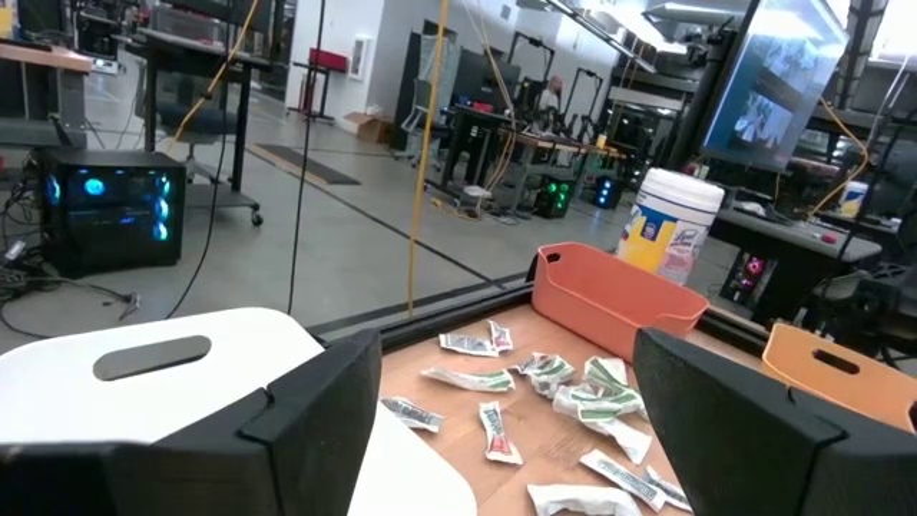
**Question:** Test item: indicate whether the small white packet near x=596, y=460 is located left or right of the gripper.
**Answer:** Looks like right.

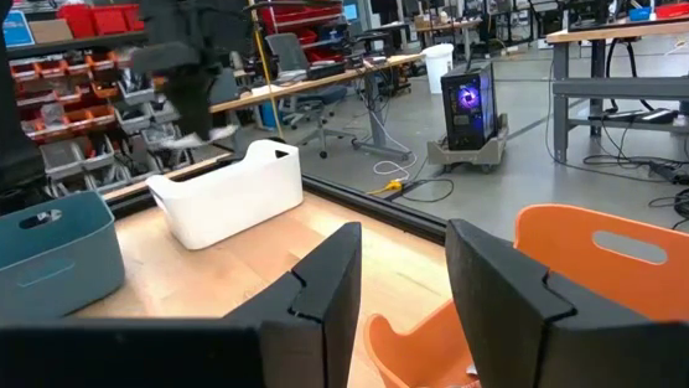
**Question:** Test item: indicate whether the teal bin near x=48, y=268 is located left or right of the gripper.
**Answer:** Looks like left.

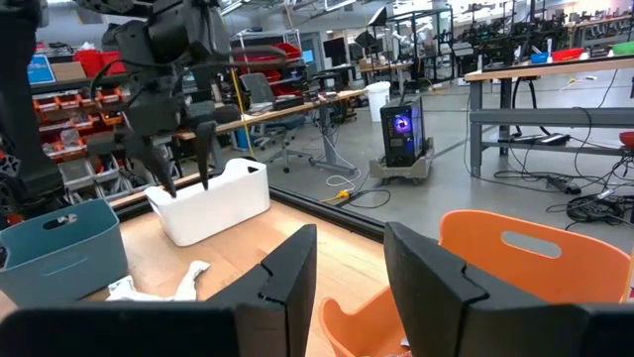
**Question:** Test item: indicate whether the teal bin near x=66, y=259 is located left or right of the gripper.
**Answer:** Looks like left.

